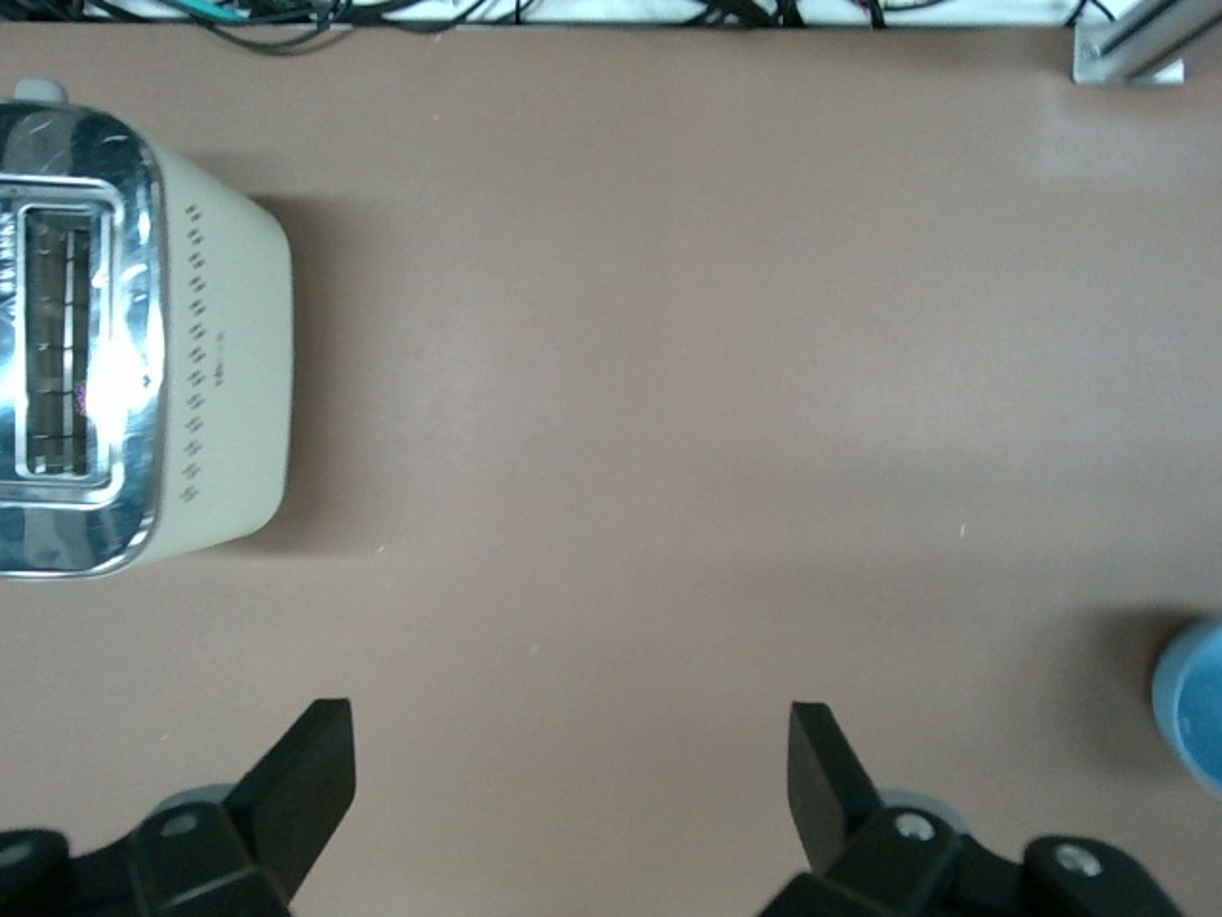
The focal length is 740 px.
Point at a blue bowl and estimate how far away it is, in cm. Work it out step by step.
Position in the image: (1190, 663)
Edge pixels: (1186, 629), (1186, 765)
Size in the image = 765 − 629 = 136 px
Real size ≈ 9.7 cm
Distance from the camera = focal length × real size / size in the image = 740 × 9.7 / 136 = 52.8 cm
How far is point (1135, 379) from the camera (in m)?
0.56
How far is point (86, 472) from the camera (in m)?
0.39
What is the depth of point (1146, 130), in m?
0.55
